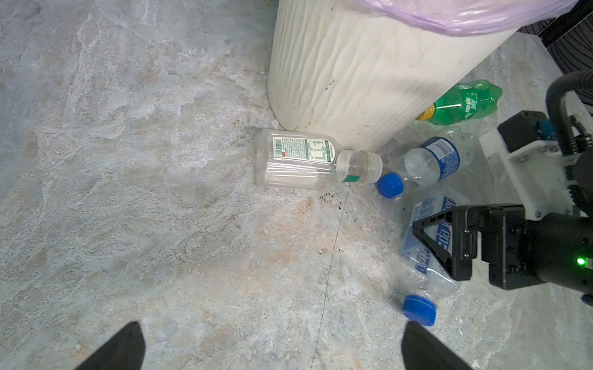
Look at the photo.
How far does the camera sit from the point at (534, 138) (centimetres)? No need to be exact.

27 centimetres

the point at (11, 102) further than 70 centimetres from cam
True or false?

false

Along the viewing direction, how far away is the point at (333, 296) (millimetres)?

326 millimetres

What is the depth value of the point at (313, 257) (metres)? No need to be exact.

0.34 metres

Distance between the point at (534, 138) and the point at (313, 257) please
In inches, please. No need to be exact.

10 inches

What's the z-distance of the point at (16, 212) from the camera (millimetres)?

262 millimetres

